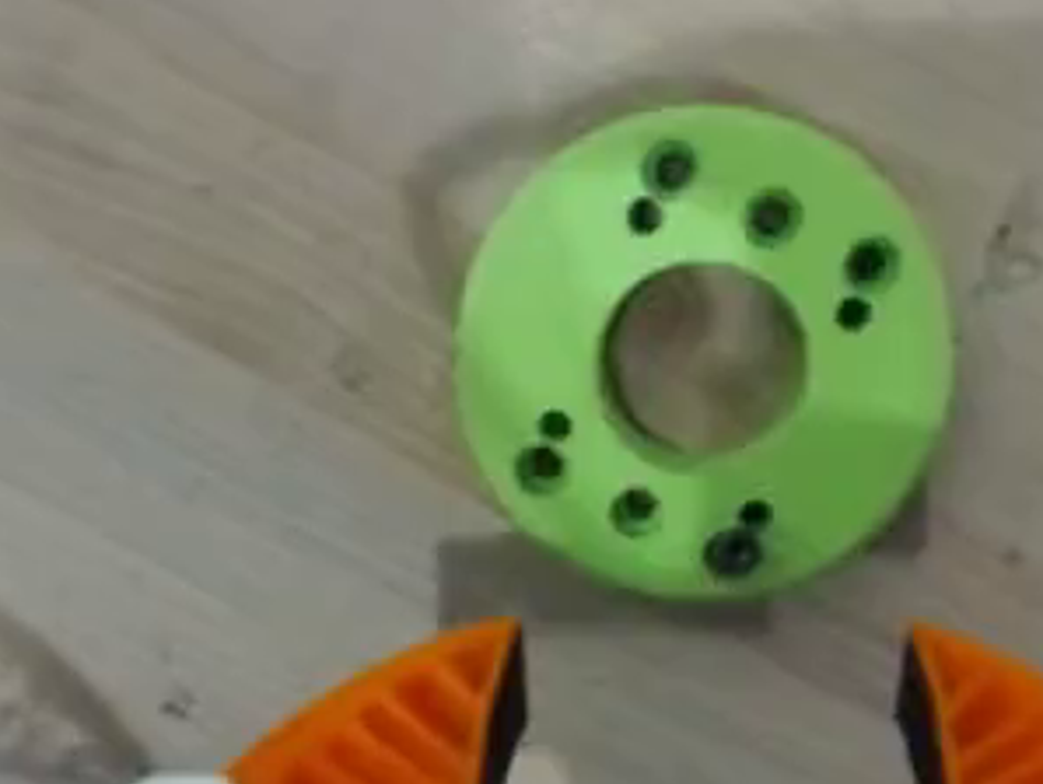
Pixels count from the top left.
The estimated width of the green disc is 86 mm.
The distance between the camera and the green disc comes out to 217 mm.
